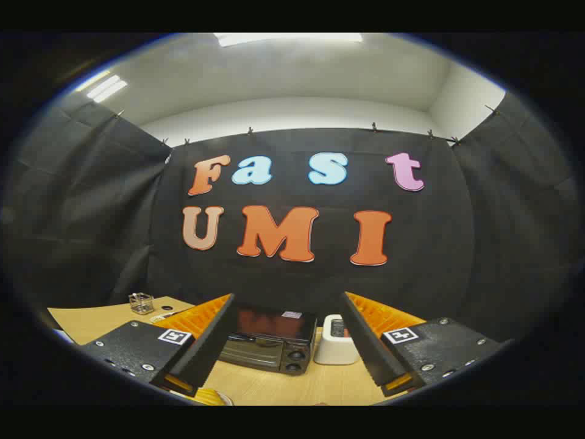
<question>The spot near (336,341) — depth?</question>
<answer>Roughly 391 millimetres from the viewpoint.</answer>
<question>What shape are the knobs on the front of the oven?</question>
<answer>Round.</answer>
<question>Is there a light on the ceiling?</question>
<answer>Yes, there are bright lights on the ceiling.</answer>
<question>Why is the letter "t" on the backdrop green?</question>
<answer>It isn't green; it's pinkish purple.</answer>
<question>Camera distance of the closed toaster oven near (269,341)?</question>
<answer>Roughly 359 millimetres.</answer>
